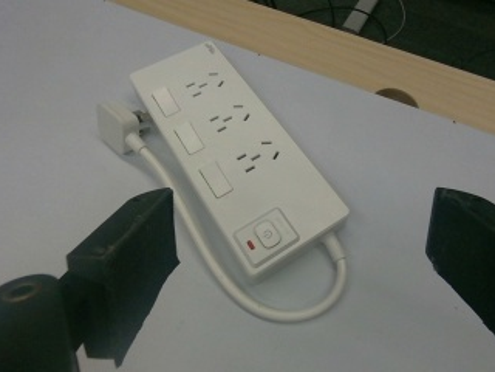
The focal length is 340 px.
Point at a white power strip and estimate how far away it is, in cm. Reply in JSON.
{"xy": [274, 205], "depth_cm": 24.2}
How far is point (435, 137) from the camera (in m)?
0.300
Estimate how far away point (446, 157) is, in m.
0.291
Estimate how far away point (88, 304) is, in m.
0.064
